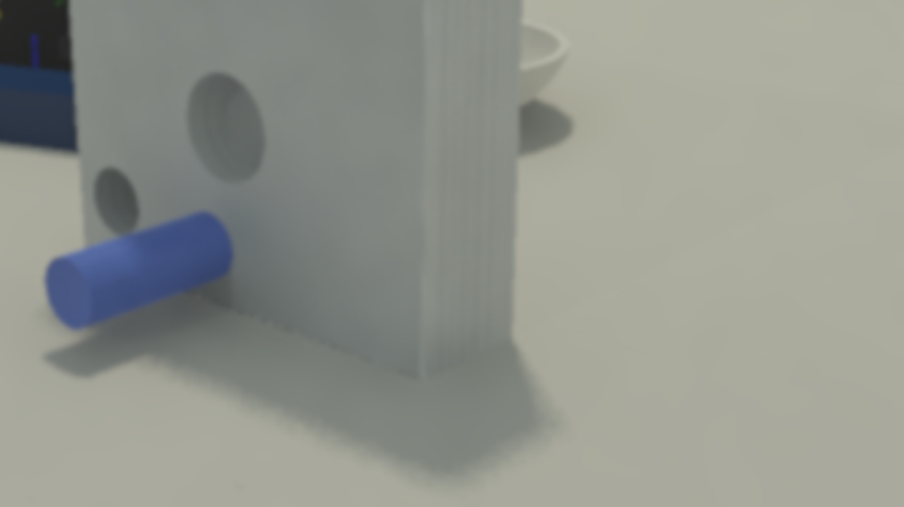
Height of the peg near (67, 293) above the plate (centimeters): 4
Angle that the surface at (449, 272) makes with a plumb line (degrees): 0
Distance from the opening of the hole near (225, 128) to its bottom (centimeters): 1
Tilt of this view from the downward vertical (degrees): 70
